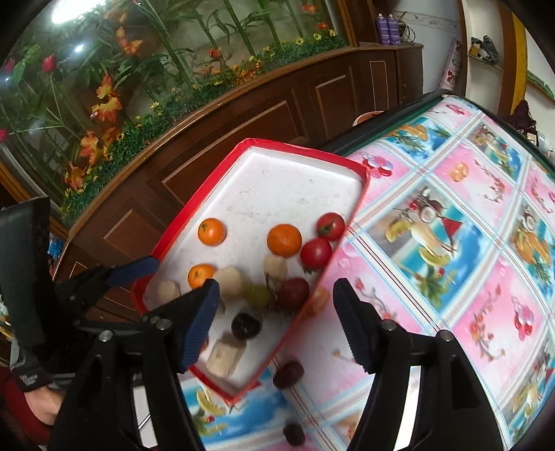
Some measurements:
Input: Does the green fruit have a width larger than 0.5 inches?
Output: yes
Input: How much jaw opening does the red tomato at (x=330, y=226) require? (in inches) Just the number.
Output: 1.1
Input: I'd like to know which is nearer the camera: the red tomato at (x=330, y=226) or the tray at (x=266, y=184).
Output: red tomato
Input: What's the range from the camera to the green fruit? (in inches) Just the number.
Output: 7.6
